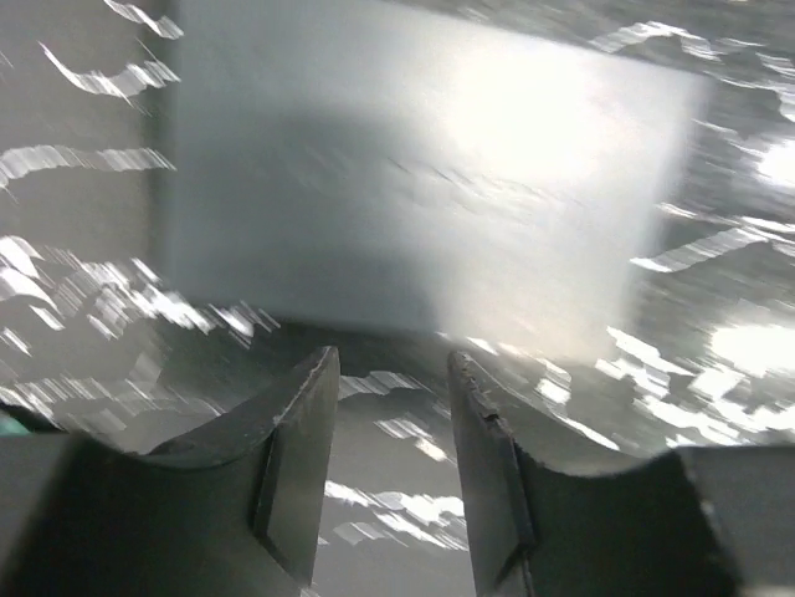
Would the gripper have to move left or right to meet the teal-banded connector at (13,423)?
Left, no doubt.
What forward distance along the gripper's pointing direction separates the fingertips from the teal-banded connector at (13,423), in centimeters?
I'd say 0.5 centimeters.
